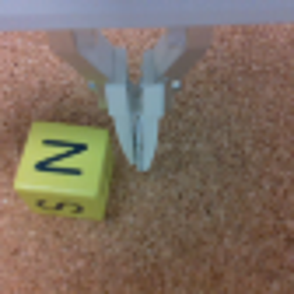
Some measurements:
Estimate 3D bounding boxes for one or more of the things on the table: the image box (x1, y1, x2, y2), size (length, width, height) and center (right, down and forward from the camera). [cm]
1. yellow letter cube: [14, 122, 112, 220], [3.5, 3.3, 3.7], [-3.5, 1.3, 17.2] cm

